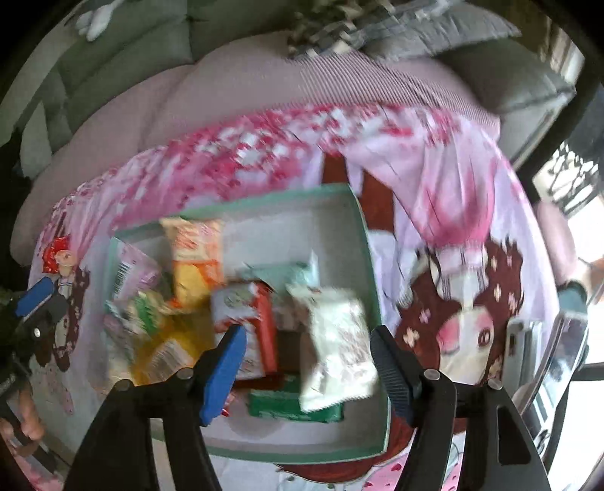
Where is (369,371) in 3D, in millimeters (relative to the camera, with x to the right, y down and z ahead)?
(45, 75, 150)

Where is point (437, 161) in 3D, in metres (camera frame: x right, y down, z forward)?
(0.162, -0.130, 0.233)

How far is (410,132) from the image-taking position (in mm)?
250

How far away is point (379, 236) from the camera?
0.702ft

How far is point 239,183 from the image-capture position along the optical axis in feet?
0.811

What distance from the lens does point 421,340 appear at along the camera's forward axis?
0.580ft

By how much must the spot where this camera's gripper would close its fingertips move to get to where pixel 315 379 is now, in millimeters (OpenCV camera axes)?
(4, 35, 6)

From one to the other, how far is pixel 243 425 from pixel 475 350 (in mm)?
226

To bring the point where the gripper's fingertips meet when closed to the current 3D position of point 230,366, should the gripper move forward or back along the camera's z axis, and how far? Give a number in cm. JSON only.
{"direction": "back", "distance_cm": 4.0}

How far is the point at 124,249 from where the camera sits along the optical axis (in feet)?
0.778

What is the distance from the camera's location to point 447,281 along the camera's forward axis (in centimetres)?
18.8

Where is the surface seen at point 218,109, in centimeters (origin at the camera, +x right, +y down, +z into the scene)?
(-15.2, -27.1, 31.2)

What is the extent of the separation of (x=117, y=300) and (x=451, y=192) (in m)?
0.378

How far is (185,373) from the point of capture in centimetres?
7.5

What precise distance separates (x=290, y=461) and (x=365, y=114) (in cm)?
40.3

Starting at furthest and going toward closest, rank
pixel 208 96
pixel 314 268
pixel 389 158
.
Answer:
pixel 208 96 → pixel 389 158 → pixel 314 268

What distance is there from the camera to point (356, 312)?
0.560 ft

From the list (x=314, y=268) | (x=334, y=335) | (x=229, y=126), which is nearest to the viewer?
(x=334, y=335)

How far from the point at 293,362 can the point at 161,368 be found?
0.350ft

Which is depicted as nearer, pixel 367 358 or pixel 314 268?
pixel 367 358

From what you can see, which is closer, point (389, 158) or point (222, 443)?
point (222, 443)

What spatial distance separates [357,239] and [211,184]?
0.600 feet

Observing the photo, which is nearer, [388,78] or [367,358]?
[367,358]

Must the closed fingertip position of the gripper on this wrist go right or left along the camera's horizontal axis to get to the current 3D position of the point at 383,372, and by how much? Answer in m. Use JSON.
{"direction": "right", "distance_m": 0.033}

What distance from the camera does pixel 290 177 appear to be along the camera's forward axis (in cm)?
24.4

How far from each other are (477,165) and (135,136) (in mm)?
685

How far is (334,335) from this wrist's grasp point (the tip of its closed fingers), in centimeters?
2.8
